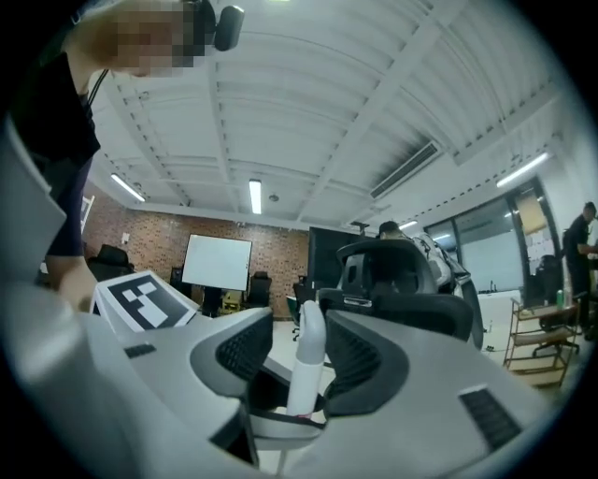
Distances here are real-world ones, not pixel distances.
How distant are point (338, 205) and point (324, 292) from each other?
3.184m

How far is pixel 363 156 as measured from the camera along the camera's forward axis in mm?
1937

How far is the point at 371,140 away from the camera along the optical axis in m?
1.632

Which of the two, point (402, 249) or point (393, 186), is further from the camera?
point (393, 186)

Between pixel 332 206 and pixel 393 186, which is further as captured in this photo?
pixel 332 206

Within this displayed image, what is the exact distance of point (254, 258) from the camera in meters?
3.505

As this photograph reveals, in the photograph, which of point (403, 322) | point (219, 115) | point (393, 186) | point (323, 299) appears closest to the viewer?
point (403, 322)

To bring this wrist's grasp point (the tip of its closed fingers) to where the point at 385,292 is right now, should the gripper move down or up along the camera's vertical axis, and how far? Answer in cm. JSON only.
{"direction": "down", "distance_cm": 8.8}

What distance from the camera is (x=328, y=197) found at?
3.124 metres

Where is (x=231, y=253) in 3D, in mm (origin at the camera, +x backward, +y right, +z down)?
(-2398, -1202, 292)

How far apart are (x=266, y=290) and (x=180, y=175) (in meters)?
3.150

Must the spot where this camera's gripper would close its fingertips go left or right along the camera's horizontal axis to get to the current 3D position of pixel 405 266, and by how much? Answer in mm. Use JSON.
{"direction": "right", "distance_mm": 291}

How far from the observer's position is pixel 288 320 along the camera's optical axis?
3225mm

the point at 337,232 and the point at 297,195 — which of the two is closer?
the point at 337,232

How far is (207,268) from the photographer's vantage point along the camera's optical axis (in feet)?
7.270

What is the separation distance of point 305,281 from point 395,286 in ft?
7.060

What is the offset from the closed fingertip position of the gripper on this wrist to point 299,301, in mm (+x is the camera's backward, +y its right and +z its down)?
(-2280, 35, 1106)

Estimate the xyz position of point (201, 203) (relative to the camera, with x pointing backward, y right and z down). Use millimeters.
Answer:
(-3418, -2677, -926)

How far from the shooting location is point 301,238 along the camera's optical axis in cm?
397.6

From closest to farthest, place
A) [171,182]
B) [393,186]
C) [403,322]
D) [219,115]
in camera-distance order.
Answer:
1. [403,322]
2. [219,115]
3. [393,186]
4. [171,182]

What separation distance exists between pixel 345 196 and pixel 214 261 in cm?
299.5

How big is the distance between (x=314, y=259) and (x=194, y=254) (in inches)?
85.01

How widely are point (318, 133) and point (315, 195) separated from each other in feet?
4.062

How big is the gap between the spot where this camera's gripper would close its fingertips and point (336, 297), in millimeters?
388

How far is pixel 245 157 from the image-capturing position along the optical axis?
6.875 feet

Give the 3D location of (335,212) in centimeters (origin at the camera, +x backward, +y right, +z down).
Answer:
(-376.5, 104.4, -66.0)

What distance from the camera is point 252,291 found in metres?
2.914
